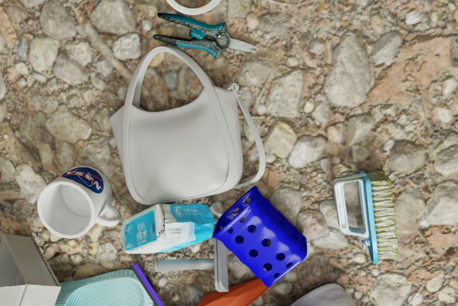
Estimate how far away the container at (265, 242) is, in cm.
84.9
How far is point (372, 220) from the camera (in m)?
0.79
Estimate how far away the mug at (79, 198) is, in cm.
89.1
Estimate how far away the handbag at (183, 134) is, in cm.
83.1
